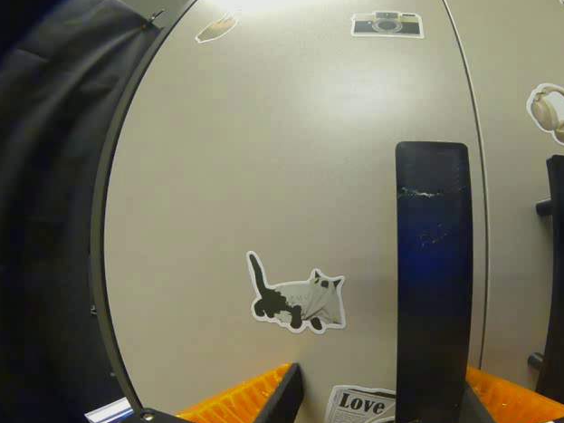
Point 163,337 has a depth from the camera of 191mm.
Point 349,236 has a depth from the camera of 160mm.
The camera is separated from point 182,372 by 183mm.
The camera sees point 332,371 at a depth of 149mm.
The distance between the camera and point 494,232 comes out to 134mm.
Measured from the camera, point 144,245 is 207mm away.
